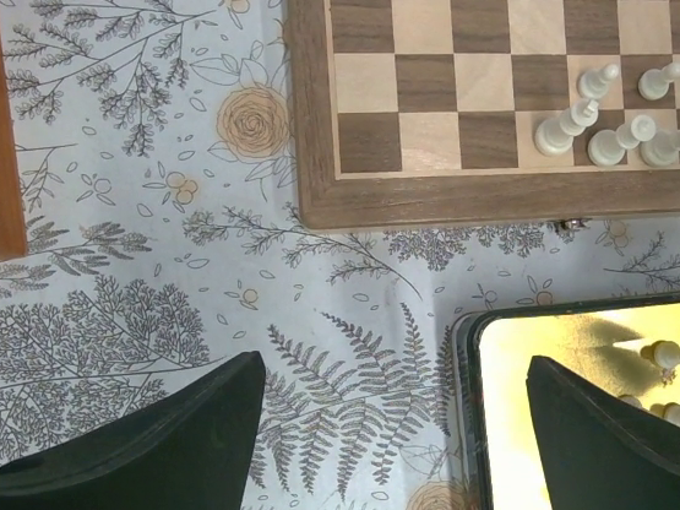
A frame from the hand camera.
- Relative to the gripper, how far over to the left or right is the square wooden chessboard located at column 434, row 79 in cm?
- Approximately 1.6 centimetres to the right.
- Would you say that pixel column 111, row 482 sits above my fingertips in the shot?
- No.
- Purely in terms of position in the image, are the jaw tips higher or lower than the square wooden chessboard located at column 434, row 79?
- The jaw tips are lower in the image.
